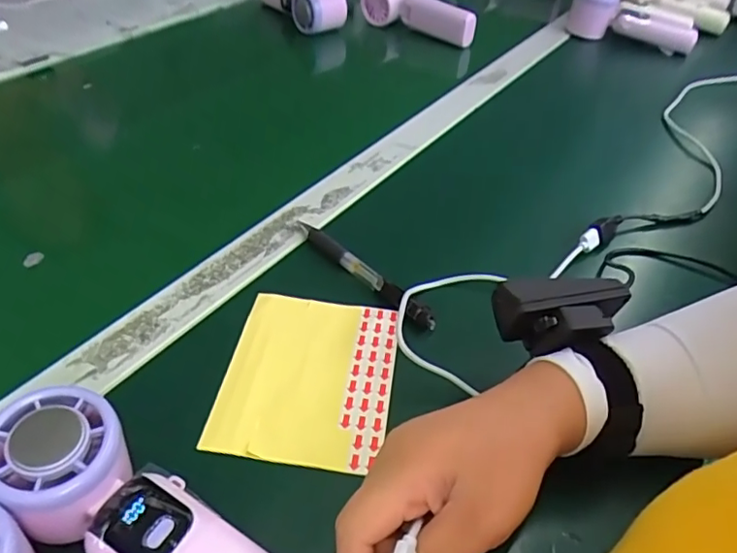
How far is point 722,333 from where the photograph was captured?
0.307 metres

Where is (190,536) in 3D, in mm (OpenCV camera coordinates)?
(-76, 111, 240)

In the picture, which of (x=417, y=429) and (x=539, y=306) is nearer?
(x=417, y=429)

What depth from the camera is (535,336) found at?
0.298 metres

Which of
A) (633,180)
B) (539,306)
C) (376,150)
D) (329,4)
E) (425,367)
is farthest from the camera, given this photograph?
(633,180)

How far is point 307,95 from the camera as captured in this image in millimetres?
1006

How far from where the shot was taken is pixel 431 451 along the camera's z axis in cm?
23.9

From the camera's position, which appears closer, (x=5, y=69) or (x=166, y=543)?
(x=166, y=543)

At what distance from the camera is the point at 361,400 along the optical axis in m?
0.332

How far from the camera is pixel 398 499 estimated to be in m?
0.235

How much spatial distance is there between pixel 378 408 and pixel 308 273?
0.418ft

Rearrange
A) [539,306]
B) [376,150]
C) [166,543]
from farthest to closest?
1. [376,150]
2. [539,306]
3. [166,543]

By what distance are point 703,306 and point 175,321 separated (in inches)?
12.93

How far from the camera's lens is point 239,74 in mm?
1057

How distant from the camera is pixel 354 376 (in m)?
0.345

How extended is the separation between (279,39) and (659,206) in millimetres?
732

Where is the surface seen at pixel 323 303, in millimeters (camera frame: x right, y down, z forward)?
(-31, 18, 388)

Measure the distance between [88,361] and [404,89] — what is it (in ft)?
2.473

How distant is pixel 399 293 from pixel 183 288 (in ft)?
0.495

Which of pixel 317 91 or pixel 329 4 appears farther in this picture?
pixel 317 91

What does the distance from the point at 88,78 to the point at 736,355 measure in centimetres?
91.8

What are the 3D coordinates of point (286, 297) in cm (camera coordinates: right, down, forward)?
(-5.7, 1.4, 38.8)

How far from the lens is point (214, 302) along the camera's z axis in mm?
384
